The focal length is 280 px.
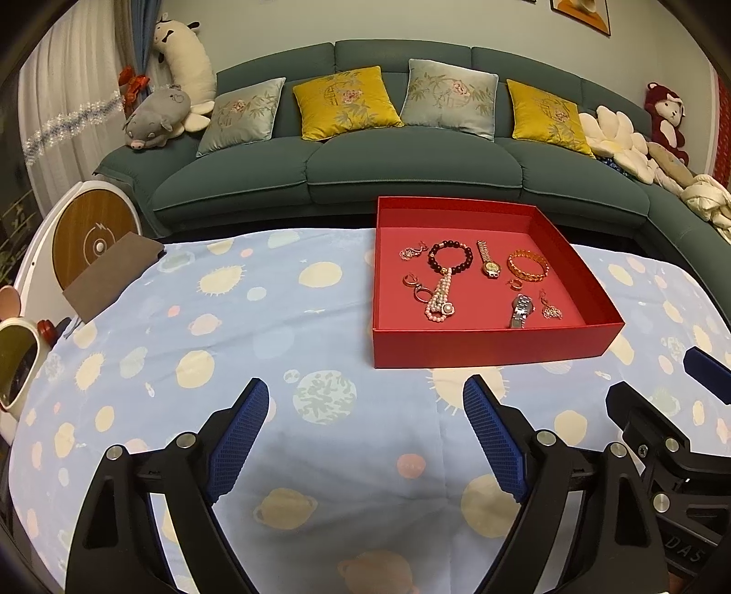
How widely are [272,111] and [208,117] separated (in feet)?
1.405

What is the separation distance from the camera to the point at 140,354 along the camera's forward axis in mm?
246

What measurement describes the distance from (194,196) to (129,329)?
2.570 ft

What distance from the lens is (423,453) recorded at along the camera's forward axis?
178 millimetres

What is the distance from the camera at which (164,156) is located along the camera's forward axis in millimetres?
888

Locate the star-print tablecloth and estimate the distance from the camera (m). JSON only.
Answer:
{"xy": [274, 320], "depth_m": 0.278}

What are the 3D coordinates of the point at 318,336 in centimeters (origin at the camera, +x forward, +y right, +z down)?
(26.1, -4.5, 2.7)

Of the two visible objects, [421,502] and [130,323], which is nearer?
[421,502]

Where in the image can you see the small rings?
[413, 282]

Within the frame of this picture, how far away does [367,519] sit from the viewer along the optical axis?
0.146 meters

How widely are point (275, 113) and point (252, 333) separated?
122.4cm

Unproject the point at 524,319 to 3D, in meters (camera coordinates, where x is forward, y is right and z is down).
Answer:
(0.257, 0.160, 0.012)

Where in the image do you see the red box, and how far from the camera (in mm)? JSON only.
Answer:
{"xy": [491, 350], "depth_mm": 207}

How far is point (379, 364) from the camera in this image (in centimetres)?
22.6

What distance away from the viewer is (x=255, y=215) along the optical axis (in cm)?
91.5

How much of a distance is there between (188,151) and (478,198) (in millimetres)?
1294

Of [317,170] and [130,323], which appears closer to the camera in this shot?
[130,323]

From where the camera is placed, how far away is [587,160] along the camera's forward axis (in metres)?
0.787

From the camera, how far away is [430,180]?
2.535 ft

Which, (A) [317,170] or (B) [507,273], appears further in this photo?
(A) [317,170]
